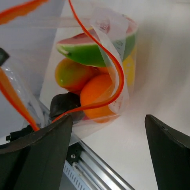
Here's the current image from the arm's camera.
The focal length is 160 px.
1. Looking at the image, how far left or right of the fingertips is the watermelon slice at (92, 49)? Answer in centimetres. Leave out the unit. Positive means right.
-1.9
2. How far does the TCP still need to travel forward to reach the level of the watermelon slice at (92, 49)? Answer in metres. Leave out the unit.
0.077
